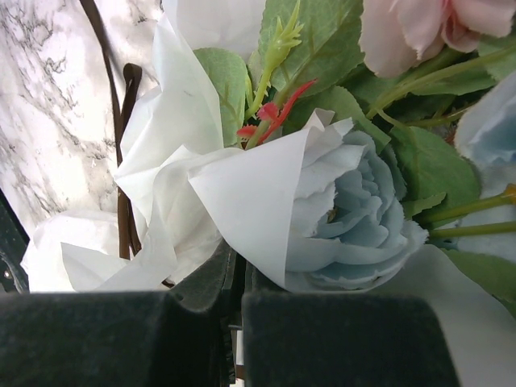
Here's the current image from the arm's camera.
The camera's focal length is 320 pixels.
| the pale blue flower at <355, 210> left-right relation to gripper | Right. |
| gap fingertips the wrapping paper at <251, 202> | 0.07 m. |
